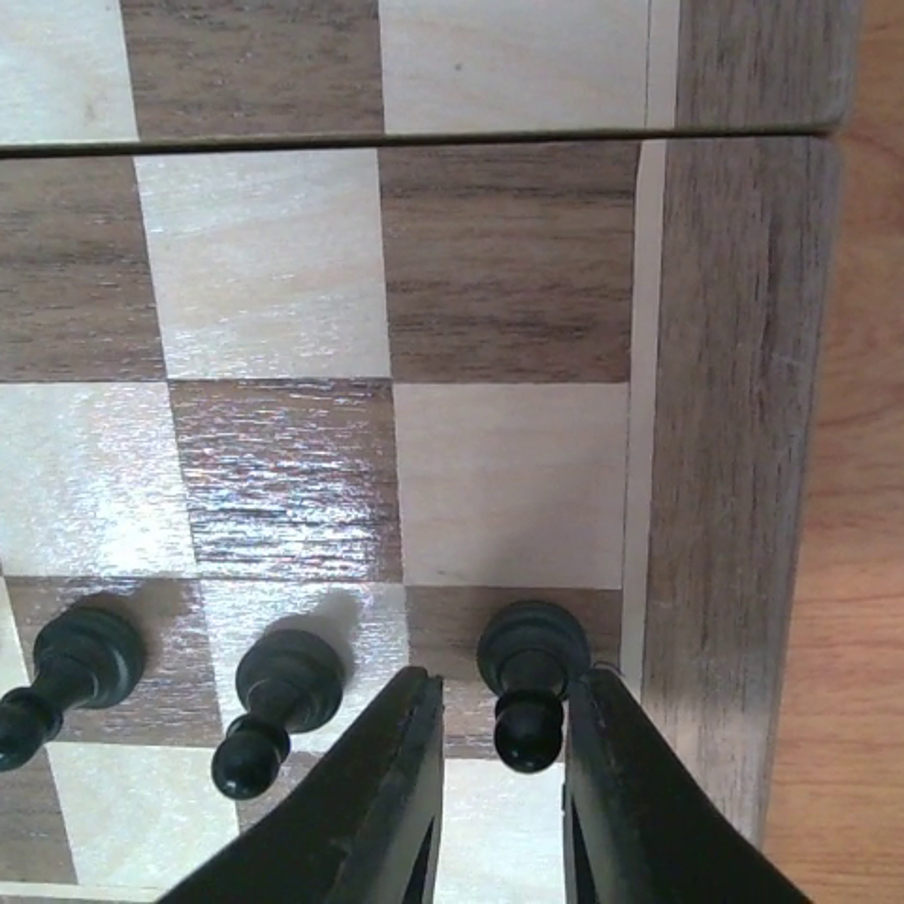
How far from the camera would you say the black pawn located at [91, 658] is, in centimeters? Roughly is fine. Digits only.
10
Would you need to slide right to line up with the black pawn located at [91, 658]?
No
